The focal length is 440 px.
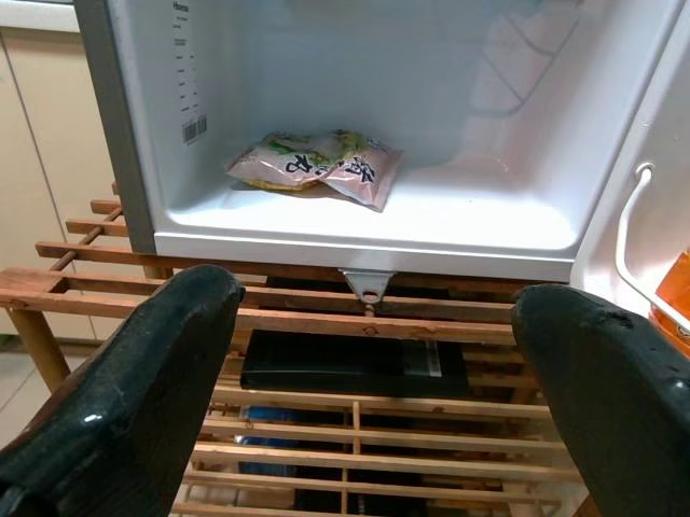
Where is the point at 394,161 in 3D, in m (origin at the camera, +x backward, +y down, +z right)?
(-0.477, -0.101, 0.054)

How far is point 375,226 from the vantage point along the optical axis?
1.253 feet

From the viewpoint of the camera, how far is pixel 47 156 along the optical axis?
796 mm

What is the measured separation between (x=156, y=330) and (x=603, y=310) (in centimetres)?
7.5

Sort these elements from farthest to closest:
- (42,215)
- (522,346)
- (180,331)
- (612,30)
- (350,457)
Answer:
1. (42,215)
2. (350,457)
3. (612,30)
4. (522,346)
5. (180,331)

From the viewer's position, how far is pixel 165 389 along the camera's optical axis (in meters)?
0.064

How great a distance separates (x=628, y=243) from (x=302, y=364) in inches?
13.32

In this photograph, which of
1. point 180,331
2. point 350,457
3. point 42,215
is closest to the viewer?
point 180,331

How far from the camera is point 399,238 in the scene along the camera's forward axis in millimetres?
368

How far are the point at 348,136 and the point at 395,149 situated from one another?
8.1 centimetres

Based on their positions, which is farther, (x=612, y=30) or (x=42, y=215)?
(x=42, y=215)

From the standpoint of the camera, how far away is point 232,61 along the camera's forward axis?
1.554ft

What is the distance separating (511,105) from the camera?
0.491 m

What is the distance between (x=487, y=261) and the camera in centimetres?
37.2

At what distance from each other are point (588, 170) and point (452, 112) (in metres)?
0.197

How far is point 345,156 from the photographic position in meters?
0.428

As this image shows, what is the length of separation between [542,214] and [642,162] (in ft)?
0.595

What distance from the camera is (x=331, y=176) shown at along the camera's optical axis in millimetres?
409

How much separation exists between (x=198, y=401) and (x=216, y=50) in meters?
0.438

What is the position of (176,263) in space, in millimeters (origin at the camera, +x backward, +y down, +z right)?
(-388, 9, -149)

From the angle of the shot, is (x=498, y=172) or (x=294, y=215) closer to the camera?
(x=294, y=215)

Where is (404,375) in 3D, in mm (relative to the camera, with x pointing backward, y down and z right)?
(-477, 133, 66)

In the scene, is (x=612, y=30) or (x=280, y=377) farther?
(x=280, y=377)
